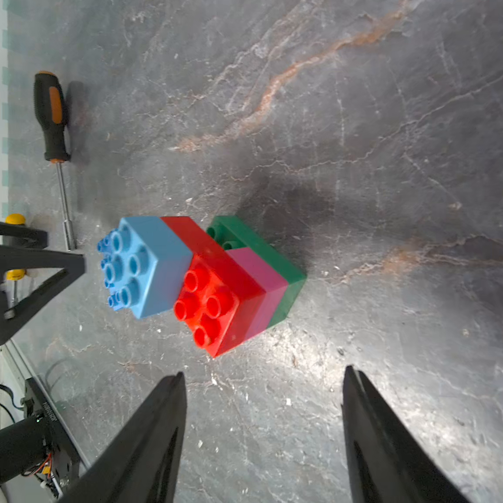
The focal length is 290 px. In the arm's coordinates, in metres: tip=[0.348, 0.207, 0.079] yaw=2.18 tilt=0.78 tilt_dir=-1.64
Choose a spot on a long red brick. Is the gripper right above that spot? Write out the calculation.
Long red brick: pixel (221, 298)
Spot straight below the gripper: (352, 340)
Gap right in the picture ≈ -0.033 m
Gap up in the picture ≈ 0.026 m
Picture right, in the arm's axes = (cos(yaw), sin(yaw)) = (cos(2.18), sin(2.18)) = (-0.572, 0.820)
Picture up, in the arm's axes = (-sin(yaw), cos(yaw)) = (-0.820, -0.572)
Move = gap right × picture right + gap up × picture up = -0.033 × (-0.572, 0.820) + 0.026 × (-0.820, -0.572) = (-0.002, -0.042) m
Target = tip + move = (0.348, 0.207) + (-0.002, -0.042) = (0.346, 0.165) m
Distance to move = √((-0.002)² + (-0.042)²) = 0.042 m
Lined up (within 0.02 m)? 0.042 ≥ 0.02, so no
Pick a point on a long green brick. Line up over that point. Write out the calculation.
Long green brick: pixel (254, 242)
Spot straight below the gripper: (352, 340)
Gap right in the picture ≈ -0.054 m
Gap up in the picture ≈ 0.046 m
Picture right, in the arm's axes = (cos(yaw), sin(yaw)) = (cos(2.18), sin(2.18)) = (-0.572, 0.820)
Picture up, in the arm's axes = (-sin(yaw), cos(yaw)) = (-0.820, -0.572)
Move = gap right × picture right + gap up × picture up = -0.054 × (-0.572, 0.820) + 0.046 × (-0.820, -0.572) = (-0.007, -0.071) m
Target = tip + move = (0.348, 0.207) + (-0.007, -0.071) = (0.341, 0.136) m
Distance to move = √((-0.007)² + (-0.071)²) = 0.071 m
Already lined up (within 0.02 m)? 0.071 ≥ 0.02, so no
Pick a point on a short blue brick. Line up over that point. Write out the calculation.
Short blue brick: pixel (159, 261)
Spot straight below the gripper: (352, 340)
Gap right in the picture ≈ -0.054 m
Gap up in the picture ≈ 0.040 m
Picture right, in the arm's axes = (cos(yaw), sin(yaw)) = (cos(2.18), sin(2.18)) = (-0.572, 0.820)
Picture up, in the arm's axes = (-sin(yaw), cos(yaw)) = (-0.820, -0.572)
Move = gap right × picture right + gap up × picture up = -0.054 × (-0.572, 0.820) + 0.040 × (-0.820, -0.572) = (-0.002, -0.067) m
Target = tip + move = (0.348, 0.207) + (-0.002, -0.067) = (0.346, 0.140) m
Distance to move = √((-0.002)² + (-0.067)²) = 0.067 m
Already lined up (within 0.02 m)? 0.067 ≥ 0.02, so no
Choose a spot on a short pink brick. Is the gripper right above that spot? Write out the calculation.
Short pink brick: pixel (263, 279)
Spot straight below the gripper: (352, 340)
Gap right in the picture ≈ -0.031 m
Gap up in the picture ≈ 0.030 m
Picture right, in the arm's axes = (cos(yaw), sin(yaw)) = (cos(2.18), sin(2.18)) = (-0.572, 0.820)
Picture up, in the arm's axes = (-sin(yaw), cos(yaw)) = (-0.820, -0.572)
Move = gap right × picture right + gap up × picture up = -0.031 × (-0.572, 0.820) + 0.030 × (-0.820, -0.572) = (-0.007, -0.043) m
Target = tip + move = (0.348, 0.207) + (-0.007, -0.043) = (0.341, 0.164) m
Distance to move = √((-0.007)² + (-0.043)²) = 0.044 m
Lined up (within 0.02 m)? 0.044 ≥ 0.02, so no
